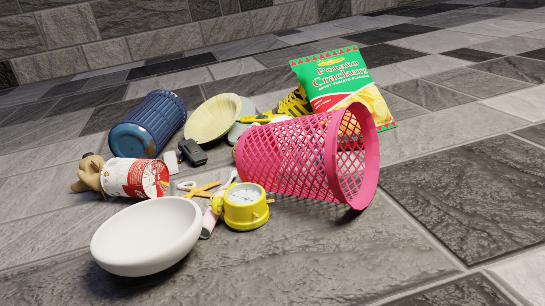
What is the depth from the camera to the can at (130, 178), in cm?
84.5
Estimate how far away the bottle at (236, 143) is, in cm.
96.1
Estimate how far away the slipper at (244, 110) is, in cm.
113.0
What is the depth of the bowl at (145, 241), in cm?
63.5
